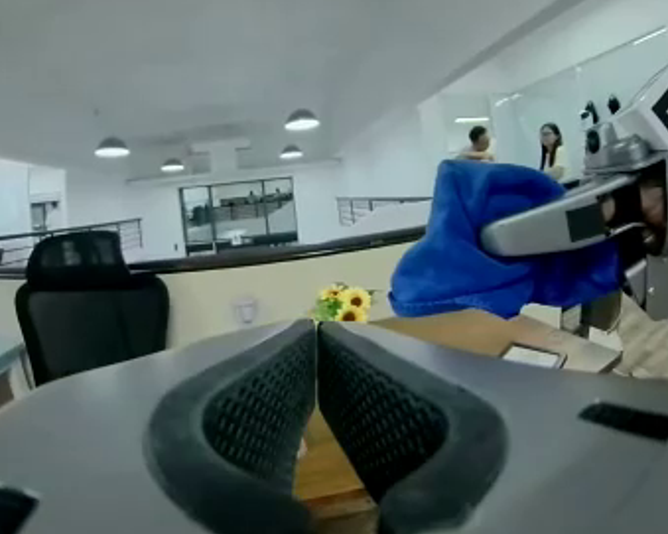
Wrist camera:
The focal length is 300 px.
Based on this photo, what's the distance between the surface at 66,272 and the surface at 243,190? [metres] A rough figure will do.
5.34
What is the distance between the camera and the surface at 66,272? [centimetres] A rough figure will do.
73
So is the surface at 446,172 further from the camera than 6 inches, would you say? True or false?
True.
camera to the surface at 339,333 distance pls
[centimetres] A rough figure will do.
11
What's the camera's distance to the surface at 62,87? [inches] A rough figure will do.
107
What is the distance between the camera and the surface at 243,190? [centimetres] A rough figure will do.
573
